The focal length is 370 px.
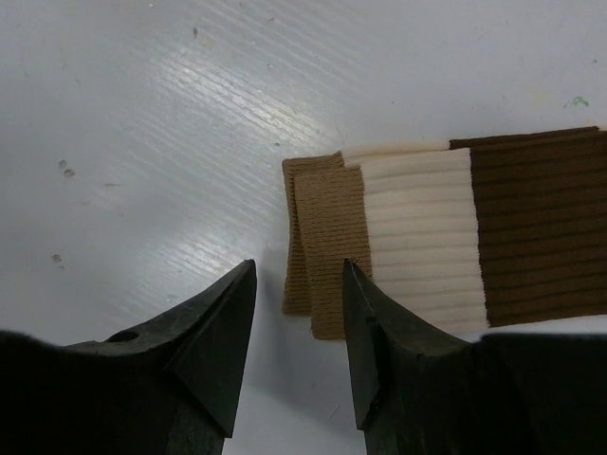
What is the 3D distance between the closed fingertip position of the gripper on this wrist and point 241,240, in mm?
32

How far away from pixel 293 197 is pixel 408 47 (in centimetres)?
8.1

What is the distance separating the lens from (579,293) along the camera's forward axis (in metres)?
0.157

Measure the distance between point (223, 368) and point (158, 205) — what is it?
0.302ft

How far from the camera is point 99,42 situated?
0.163 meters

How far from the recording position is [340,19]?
0.525 ft

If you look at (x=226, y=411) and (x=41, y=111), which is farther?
(x=41, y=111)

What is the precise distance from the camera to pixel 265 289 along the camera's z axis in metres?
0.164

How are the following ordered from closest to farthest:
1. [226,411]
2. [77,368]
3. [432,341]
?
[77,368] → [432,341] → [226,411]

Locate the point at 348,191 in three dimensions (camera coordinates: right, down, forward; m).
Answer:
(0.016, -0.014, 0.159)

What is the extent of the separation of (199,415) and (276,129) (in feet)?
0.385

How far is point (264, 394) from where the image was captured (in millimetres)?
165

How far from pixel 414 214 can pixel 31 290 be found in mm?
175

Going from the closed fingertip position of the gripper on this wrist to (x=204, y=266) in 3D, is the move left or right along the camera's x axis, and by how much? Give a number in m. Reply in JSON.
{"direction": "left", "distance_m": 0.042}

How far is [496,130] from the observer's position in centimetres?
15.9

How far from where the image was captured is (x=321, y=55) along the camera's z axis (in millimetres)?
161

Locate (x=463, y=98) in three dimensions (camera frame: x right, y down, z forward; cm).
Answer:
(6.5, -5.5, 15.9)

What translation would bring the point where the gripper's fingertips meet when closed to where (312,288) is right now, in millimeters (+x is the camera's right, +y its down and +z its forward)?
(6, 9, 11)

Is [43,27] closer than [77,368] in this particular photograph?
No

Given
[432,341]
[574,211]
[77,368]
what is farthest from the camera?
[574,211]

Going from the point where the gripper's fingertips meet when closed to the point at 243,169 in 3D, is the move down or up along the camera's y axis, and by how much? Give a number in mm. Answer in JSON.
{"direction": "up", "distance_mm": 43}

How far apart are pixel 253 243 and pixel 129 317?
6.6 cm

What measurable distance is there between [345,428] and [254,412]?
41 millimetres

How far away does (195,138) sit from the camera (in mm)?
163

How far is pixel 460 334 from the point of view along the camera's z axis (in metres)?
0.159

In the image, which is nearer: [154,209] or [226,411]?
[226,411]

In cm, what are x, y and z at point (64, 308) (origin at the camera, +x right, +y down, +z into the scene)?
(-11.2, 3.8, 16.7)
